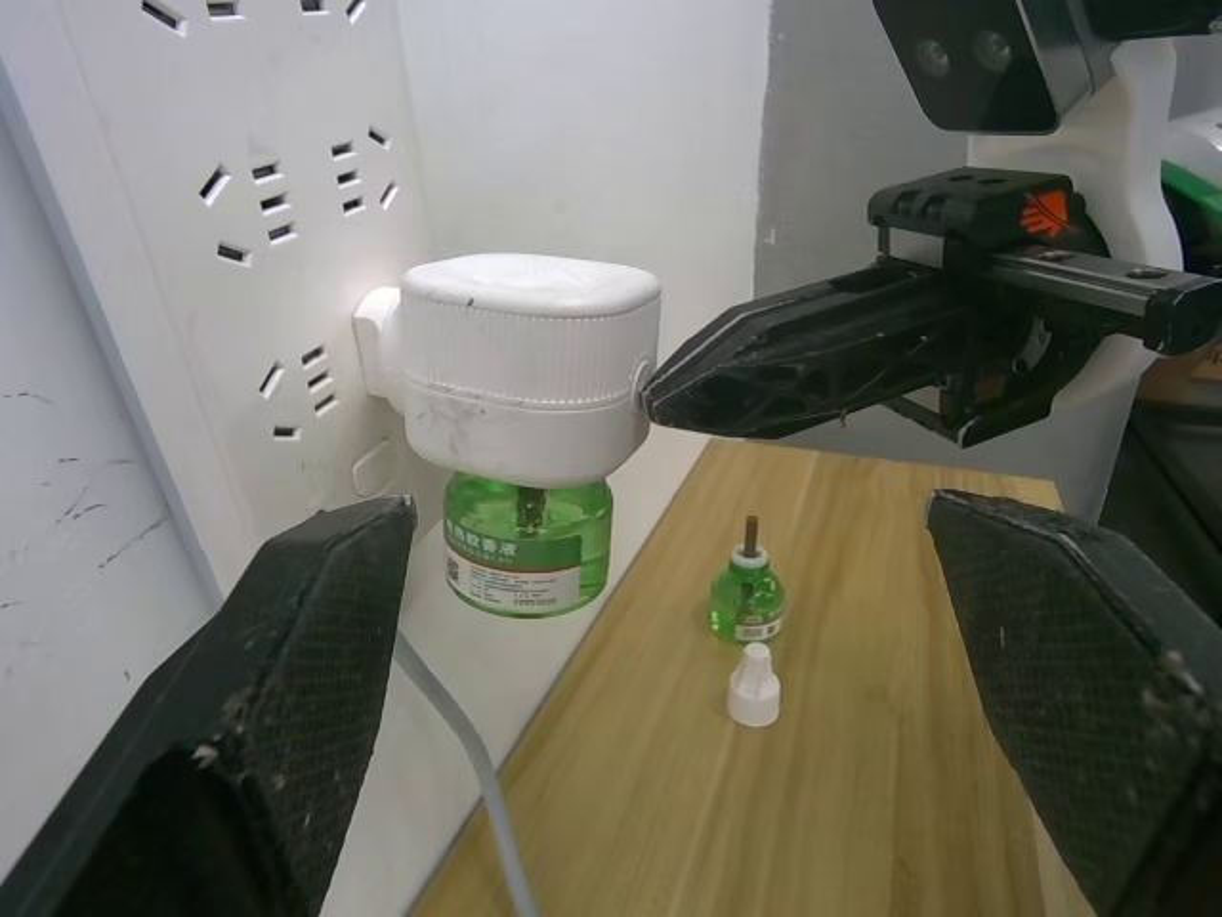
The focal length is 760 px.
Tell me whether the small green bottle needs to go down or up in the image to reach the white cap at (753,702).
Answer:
down
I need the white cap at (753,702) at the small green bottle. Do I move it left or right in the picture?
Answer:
left
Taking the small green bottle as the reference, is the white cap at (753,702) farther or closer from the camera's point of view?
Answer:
farther
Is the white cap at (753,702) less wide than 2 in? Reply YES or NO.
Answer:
YES
